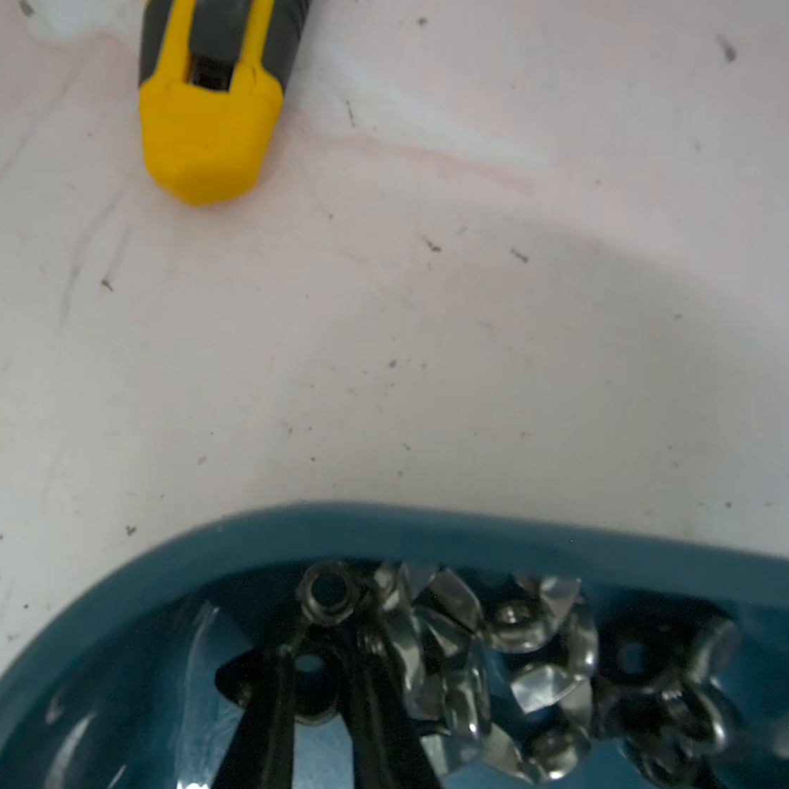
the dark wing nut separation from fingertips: 1.3 cm
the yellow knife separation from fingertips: 11.6 cm
